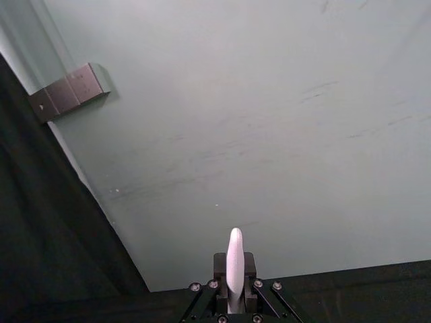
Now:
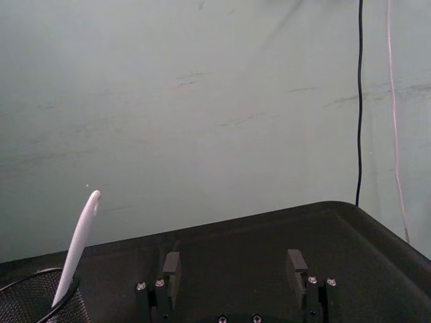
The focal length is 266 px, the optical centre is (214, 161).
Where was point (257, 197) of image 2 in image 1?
[401, 210]
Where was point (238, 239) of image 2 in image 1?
[420, 300]
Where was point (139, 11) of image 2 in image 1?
[255, 31]
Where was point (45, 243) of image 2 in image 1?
[185, 254]
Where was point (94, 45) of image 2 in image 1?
[213, 75]
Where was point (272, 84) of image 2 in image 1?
[421, 80]
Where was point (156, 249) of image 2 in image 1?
[318, 299]
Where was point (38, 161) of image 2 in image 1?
[173, 186]
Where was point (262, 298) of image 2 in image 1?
out of view
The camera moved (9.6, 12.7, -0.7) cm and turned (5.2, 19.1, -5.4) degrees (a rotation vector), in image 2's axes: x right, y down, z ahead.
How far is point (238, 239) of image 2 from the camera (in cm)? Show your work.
Match in image 1: (420, 300)
Lens distortion: small
Without the rotation = (420, 300) rotated by (-5.2, -19.1, 5.4) degrees = (298, 319)
Parallax in y = 319 - 239 = 80 px
Pixels from centre = 319 - 161 = 158 px
Depth = (focal length * move down - pixels from centre * move ahead) / parallax = (266 * 12.7 - 158 * (-0.7)) / 80 = (3378.2 - (-110.6)) / 80 = 3488.8 / 80 = 43.6 cm
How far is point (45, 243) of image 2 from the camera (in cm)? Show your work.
Match in image 1: (185, 254)
Lens distortion: small
Without the rotation = (185, 254) rotated by (-5.2, -19.1, 5.4) degrees = (73, 286)
Parallax in y = 286 - 243 = 43 px
Pixels from centre = 286 - 161 = 125 px
Depth = (focal length * move down - pixels from centre * move ahead) / parallax = (266 * 12.7 - 125 * (-0.7)) / 43 = (3378.2 - (-87.5)) / 43 = 3465.7 / 43 = 80.6 cm
